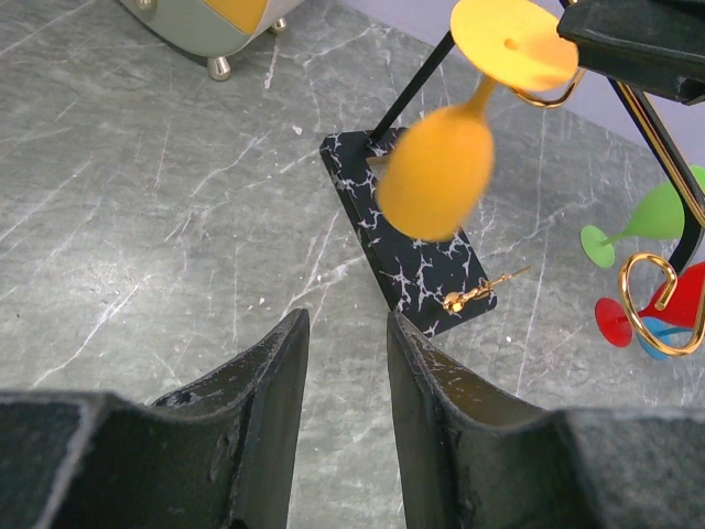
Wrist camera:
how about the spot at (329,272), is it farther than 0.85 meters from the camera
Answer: No
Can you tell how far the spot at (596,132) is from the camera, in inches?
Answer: 32.5 inches
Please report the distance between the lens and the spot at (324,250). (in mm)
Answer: 468 millimeters
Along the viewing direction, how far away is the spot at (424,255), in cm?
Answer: 50.0 centimeters
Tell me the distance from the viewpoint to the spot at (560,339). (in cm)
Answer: 56.8 centimeters
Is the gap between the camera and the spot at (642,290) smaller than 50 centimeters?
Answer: No
